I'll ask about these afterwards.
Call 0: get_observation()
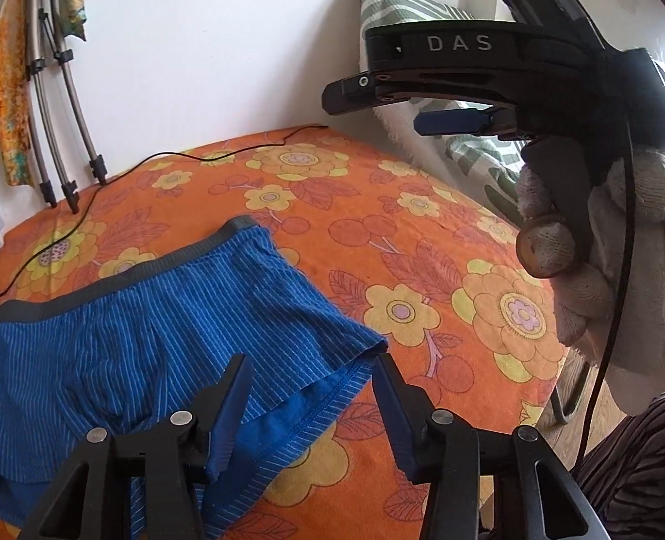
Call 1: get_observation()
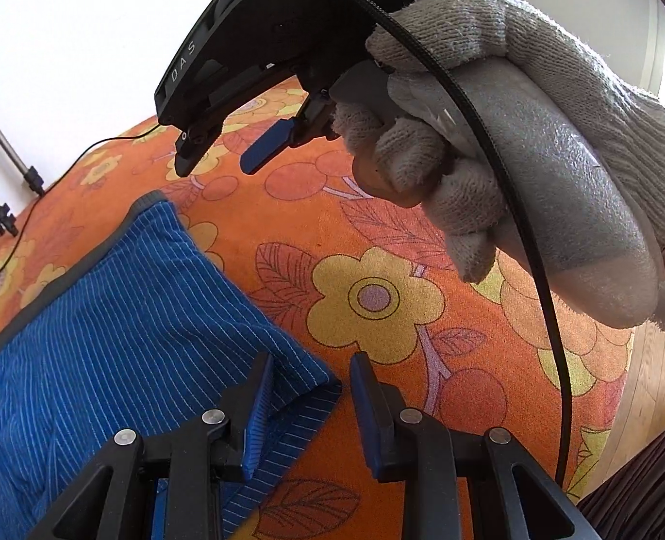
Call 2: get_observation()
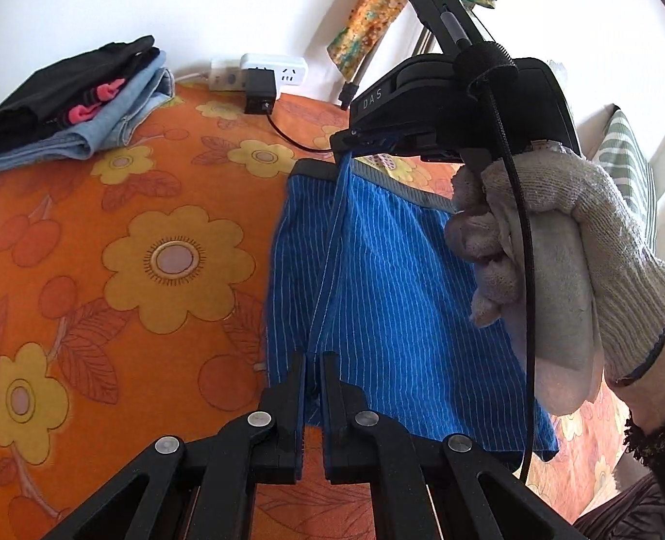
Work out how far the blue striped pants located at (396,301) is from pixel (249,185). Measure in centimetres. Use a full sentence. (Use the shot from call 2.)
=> Pixel (249,185) lies at a distance from the blue striped pants located at (396,301) of about 16.0 centimeters.
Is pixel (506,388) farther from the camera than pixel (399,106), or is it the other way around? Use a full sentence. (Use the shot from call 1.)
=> Ranking pixel (506,388) and pixel (399,106) by depth, the farther comes out as pixel (506,388).
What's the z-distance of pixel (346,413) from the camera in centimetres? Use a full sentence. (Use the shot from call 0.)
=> The estimated depth of pixel (346,413) from the camera is 18.8 centimeters.
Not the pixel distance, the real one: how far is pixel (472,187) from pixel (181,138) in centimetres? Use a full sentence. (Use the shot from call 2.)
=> The estimated distance from pixel (181,138) to pixel (472,187) is 28.5 centimeters.
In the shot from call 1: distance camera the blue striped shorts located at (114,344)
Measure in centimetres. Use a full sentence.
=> Seen from the camera, the blue striped shorts located at (114,344) lies at a depth of 13.3 centimeters.
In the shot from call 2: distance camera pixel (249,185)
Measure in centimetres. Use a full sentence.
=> Measured from the camera, pixel (249,185) is 25.2 centimeters away.
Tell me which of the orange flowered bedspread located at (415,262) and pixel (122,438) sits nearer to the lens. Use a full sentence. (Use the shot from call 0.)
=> Of the two, the orange flowered bedspread located at (415,262) and pixel (122,438), the one nearest the camera is pixel (122,438).
